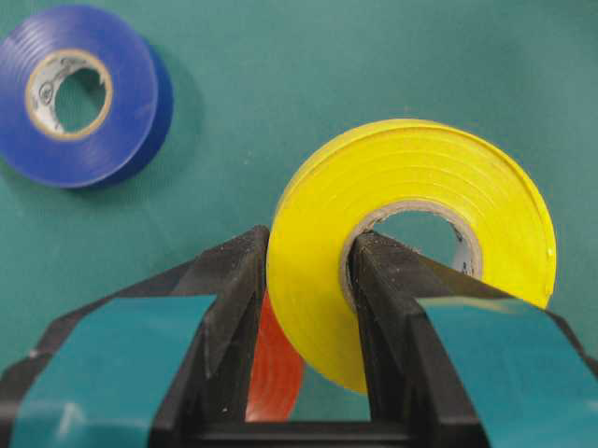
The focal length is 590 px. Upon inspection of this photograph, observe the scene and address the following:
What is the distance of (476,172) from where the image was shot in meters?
0.144

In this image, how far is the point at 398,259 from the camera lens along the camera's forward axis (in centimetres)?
11.8

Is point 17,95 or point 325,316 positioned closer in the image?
point 325,316

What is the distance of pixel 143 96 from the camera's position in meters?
0.235

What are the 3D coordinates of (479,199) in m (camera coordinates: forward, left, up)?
(0.145, -0.046, 0.005)

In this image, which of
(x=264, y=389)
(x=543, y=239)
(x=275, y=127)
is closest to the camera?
(x=543, y=239)

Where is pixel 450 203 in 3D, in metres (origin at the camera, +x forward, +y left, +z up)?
(0.146, -0.039, 0.004)

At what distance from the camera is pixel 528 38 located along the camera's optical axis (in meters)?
0.235

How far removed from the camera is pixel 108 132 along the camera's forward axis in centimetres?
23.7

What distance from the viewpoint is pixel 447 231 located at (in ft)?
0.777

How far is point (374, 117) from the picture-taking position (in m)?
0.242

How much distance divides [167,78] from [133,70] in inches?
0.65

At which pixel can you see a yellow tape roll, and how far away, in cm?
(411, 178), 14.5 cm

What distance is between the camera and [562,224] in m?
0.232

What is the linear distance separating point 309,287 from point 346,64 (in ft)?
0.405

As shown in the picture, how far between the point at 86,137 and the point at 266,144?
7.2 centimetres

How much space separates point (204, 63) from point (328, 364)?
5.88 inches

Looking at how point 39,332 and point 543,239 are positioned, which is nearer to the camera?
point 543,239
